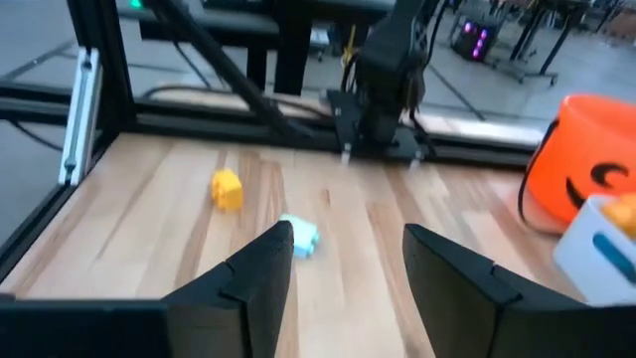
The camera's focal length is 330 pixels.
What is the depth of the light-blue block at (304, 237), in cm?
35.4
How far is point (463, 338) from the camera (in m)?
0.071
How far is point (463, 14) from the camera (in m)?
4.638
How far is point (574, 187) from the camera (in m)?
0.403
